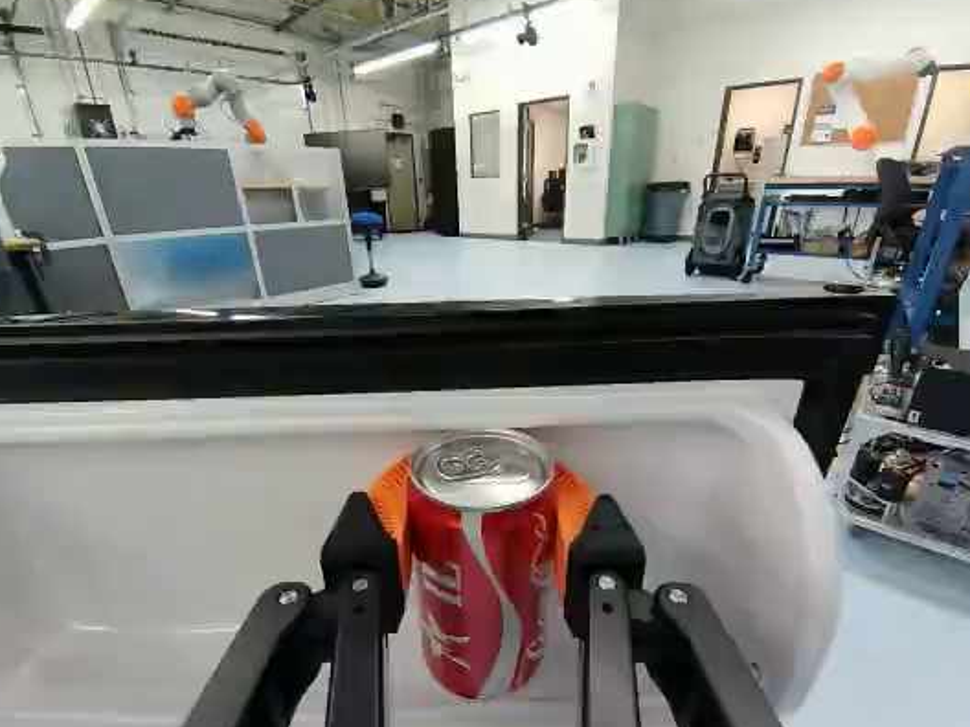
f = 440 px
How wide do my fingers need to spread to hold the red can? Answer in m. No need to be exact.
0.05

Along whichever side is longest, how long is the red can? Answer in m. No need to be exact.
0.10

